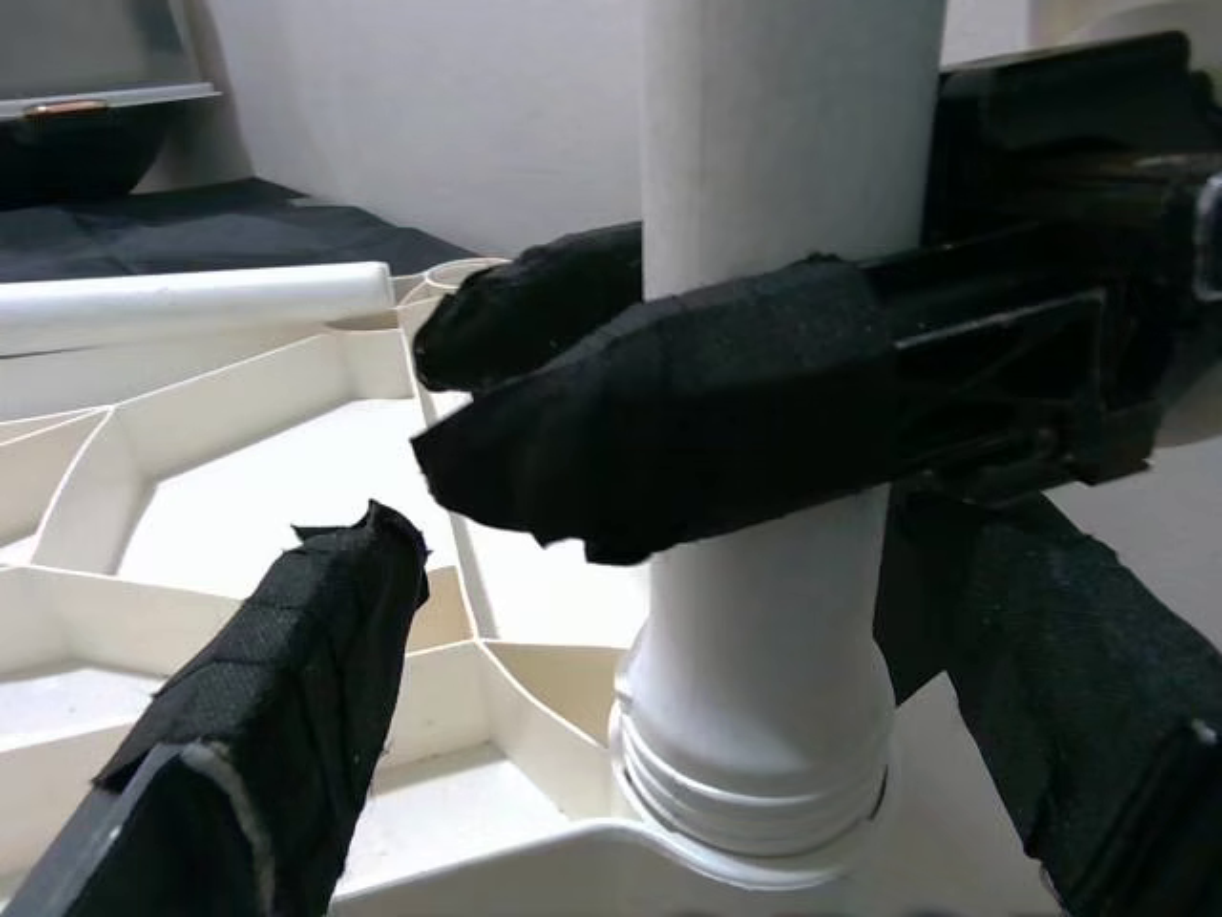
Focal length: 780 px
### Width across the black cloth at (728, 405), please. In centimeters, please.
2.1 centimetres

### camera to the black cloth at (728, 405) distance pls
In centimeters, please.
6.2 centimetres

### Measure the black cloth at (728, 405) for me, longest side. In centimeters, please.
4.1 centimetres

